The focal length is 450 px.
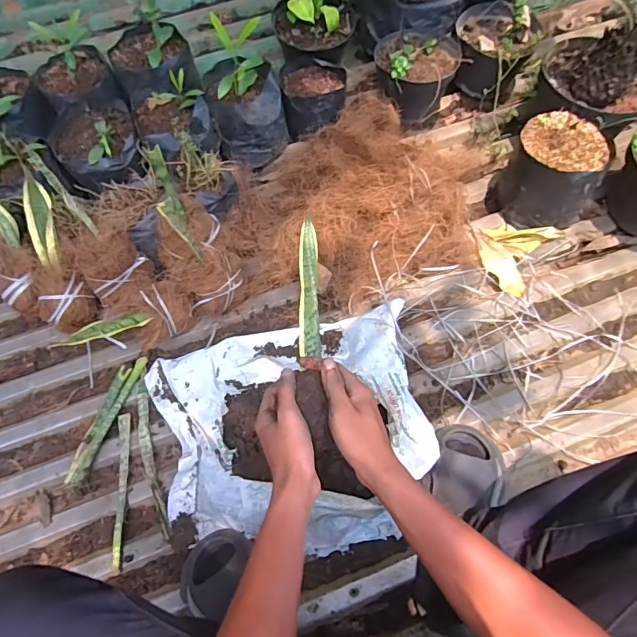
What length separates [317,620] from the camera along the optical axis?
2.095 feet

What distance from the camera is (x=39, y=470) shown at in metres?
0.72

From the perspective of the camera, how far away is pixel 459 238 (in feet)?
2.77

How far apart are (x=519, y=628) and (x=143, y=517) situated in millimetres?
553

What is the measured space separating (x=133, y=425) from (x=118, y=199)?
39.7cm

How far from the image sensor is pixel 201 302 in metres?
0.77

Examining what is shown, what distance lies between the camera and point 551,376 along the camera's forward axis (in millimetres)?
781

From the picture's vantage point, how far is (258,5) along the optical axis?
46.31 inches

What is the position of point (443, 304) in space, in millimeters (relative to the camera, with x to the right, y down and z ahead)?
(234, -26, 861)

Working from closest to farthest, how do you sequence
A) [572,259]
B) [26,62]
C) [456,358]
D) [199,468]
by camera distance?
[199,468], [456,358], [572,259], [26,62]

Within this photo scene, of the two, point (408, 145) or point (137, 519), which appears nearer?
point (137, 519)

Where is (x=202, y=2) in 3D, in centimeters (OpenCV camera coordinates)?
(-29.9, -80.8, 116.4)

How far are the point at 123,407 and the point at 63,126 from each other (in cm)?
53.1

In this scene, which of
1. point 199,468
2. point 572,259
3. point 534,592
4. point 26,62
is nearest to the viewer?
point 534,592

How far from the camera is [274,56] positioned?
106.4cm

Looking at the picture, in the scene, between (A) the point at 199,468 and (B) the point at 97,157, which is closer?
(A) the point at 199,468

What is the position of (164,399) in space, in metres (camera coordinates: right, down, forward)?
(-0.257, 0.136, 0.743)

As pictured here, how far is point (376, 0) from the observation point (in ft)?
3.25

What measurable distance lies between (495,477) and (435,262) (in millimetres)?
379

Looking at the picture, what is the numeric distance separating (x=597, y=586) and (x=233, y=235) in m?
0.70

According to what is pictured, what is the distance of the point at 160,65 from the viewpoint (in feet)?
2.86

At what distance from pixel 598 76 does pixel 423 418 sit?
682 mm

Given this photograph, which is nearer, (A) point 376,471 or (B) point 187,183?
(A) point 376,471
